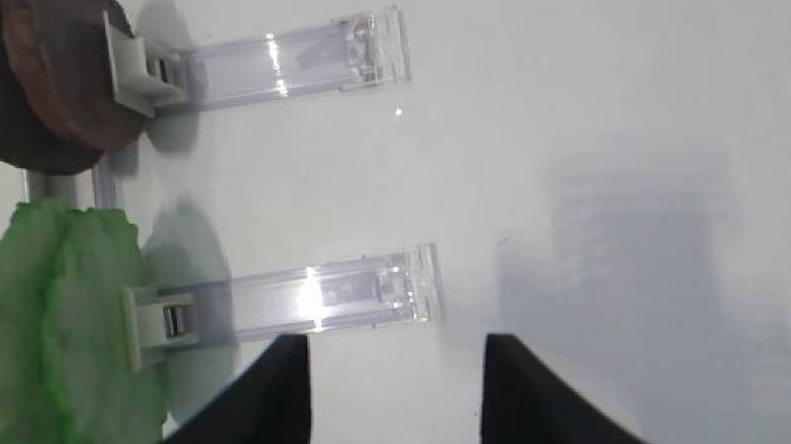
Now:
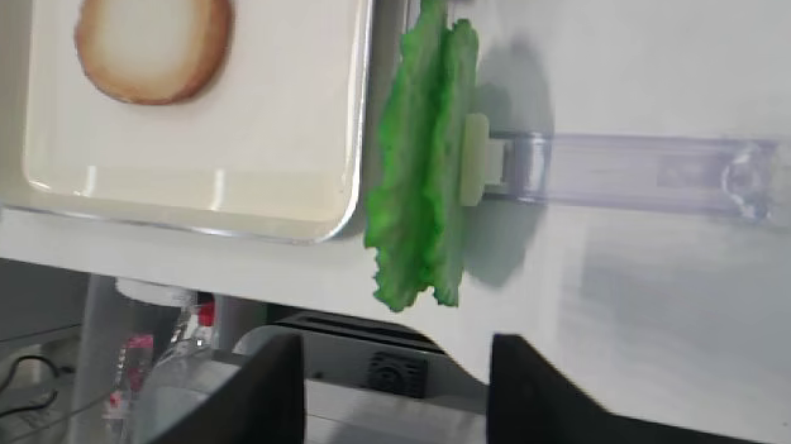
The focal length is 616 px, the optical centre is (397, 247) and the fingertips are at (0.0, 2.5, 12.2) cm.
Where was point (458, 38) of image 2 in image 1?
[78, 230]
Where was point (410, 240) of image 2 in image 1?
[48, 433]
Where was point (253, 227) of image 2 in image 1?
out of view
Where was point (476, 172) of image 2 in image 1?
[134, 340]
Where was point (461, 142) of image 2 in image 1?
[122, 314]
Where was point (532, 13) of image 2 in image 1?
[191, 176]
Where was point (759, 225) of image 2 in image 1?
[413, 324]
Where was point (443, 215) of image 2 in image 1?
[72, 402]
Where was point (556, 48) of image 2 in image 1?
[216, 204]
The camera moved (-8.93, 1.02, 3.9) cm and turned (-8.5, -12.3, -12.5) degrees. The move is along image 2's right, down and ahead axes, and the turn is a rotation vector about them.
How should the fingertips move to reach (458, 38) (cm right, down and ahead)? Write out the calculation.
Same point in image 1: (78, 230)
Lens distortion: small
With the camera's turn undone = (78, 230) rotated by (8.5, 12.3, 12.5) degrees = (245, 92)
Shift in x = 245 − 458 = -213 px
Pixels from centre = 245 − 397 = -152 px
Depth = (focal length × move right − pixels from centre × move ahead) / shift = (616 × (-8.93) − (-152) × 3.9) / (-213) = (-5500.88 − (-592.8)) / (-213) = -4908.08 / (-213) = 23.0 cm
Right of the camera = (x − centre x) × depth / focal length = (458 − 397) × 23.0 / 616 = 2.3 cm
Down from the camera = (y − centre y) × depth / focal length = (38 − 247) × 23.0 / 616 = -7.8 cm
From the fingertips = (right, down, depth) − fingertips = (2.3, -7.8, 23.0) − (0.0, 2.5, 12.2) = (2.3, -10.3, 10.8) cm
Between the fingers? no
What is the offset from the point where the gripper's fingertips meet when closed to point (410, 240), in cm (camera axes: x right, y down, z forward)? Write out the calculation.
Same point in image 1: (48, 433)
Lens distortion: small
With the camera's turn undone = (48, 433) rotated by (8.5, 12.3, 12.5) degrees = (193, 268)
Shift in x = 193 − 410 = -217 px
Pixels from centre = 193 − 397 = -204 px
Depth = (focal length × move right − pixels from centre × move ahead) / shift = (616 × (-8.93) − (-204) × 3.9) / (-217) = (-5500.88 − (-795.6)) / (-217) = -4705.28 / (-217) = 21.7 cm
Right of the camera = (x − centre x) × depth / focal length = (410 − 397) × 21.7 / 616 = 0.5 cm
Down from the camera = (y − centre y) × depth / focal length = (240 − 247) × 21.7 / 616 = -0.2 cm
From the fingertips = (right, down, depth) − fingertips = (0.5, -0.2, 21.7) − (0.0, 2.5, 12.2) = (0.5, -2.7, 9.5) cm
Between the fingers? no
